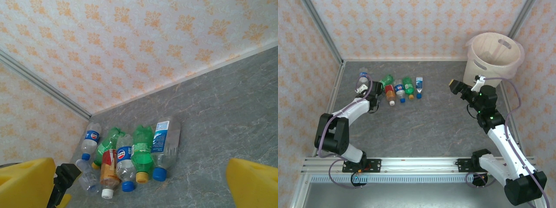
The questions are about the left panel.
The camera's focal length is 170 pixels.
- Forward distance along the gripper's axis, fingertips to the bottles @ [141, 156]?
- 25.8 centimeters
